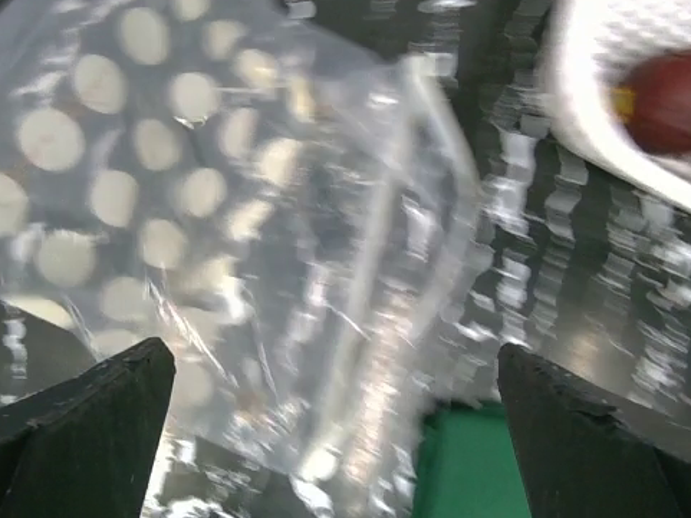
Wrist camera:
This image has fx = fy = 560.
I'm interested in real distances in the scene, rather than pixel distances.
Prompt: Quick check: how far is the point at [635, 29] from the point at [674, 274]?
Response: The Euclidean distance from the point at [635, 29] to the point at [674, 274] measures 6.3 in.

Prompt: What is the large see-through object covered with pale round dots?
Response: It is a clear bag with a polka-dot pattern.

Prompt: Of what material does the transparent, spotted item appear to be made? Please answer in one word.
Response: Plastic

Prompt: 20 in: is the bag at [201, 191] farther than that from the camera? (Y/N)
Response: N

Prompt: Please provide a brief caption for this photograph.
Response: Clear polka-dot bag between dark gripper fingers

